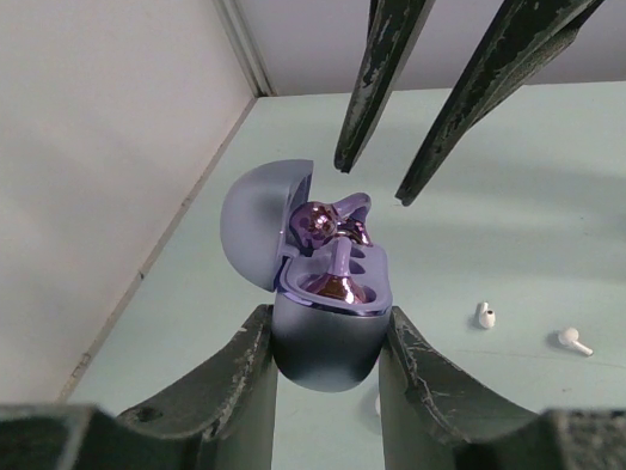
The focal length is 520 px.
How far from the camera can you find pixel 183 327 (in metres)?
0.613

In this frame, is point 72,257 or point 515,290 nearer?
point 515,290

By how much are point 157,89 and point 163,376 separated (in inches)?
15.61

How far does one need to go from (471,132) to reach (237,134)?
0.379 m

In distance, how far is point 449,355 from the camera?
48.7cm

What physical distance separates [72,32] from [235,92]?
0.320 metres

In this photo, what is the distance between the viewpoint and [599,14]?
676 millimetres

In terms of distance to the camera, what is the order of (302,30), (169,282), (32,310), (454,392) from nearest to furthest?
1. (454,392)
2. (32,310)
3. (169,282)
4. (302,30)

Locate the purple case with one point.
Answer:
(329, 367)

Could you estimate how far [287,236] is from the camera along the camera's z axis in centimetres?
12.1

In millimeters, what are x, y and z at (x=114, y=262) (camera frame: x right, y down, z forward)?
(-257, 36, 677)

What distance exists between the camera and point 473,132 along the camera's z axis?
2.257 ft

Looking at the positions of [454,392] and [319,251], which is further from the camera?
[319,251]

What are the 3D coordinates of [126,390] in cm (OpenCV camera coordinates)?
(-20.7, 17.3, 57.5)

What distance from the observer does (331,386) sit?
11.7 cm

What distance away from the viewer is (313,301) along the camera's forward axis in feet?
0.363

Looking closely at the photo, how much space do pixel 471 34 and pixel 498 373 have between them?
0.519 m

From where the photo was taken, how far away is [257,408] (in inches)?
3.04
